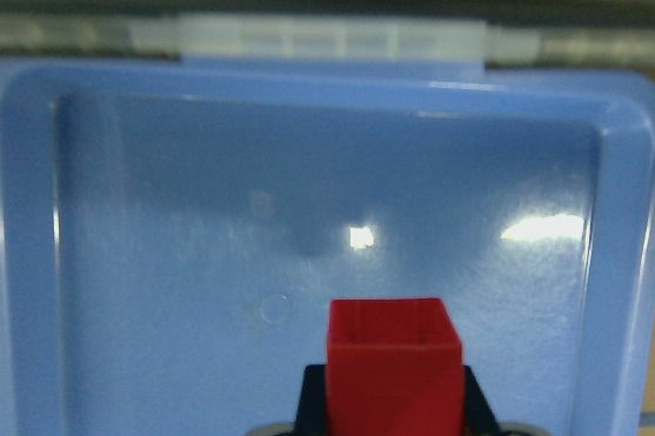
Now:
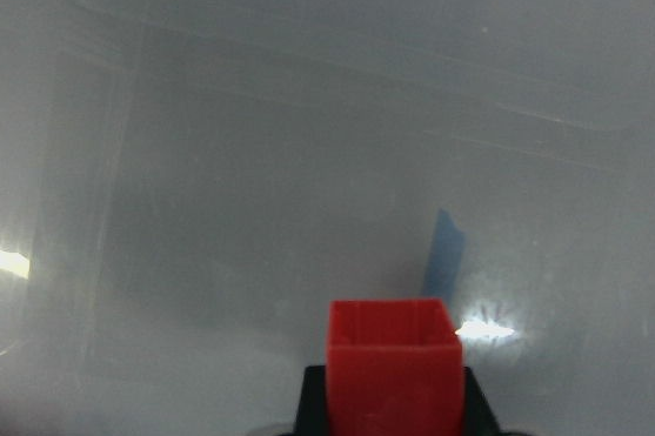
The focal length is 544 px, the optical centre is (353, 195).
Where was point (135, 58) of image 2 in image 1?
out of view
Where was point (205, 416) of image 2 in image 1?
out of view
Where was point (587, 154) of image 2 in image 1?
out of view
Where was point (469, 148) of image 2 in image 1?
out of view
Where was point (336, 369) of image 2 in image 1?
moved
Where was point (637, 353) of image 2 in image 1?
out of view
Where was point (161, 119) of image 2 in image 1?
out of view
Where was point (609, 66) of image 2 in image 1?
out of view
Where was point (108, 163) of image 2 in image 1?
out of view
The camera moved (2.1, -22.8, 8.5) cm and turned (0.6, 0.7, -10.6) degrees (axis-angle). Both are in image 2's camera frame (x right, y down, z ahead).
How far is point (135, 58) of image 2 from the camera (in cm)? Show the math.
Same point in image 1: out of view, so can't triangulate
Depth ≈ 15.4 cm
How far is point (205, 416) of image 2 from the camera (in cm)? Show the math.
Same point in image 1: out of view, so can't triangulate
Depth ≈ 17.1 cm
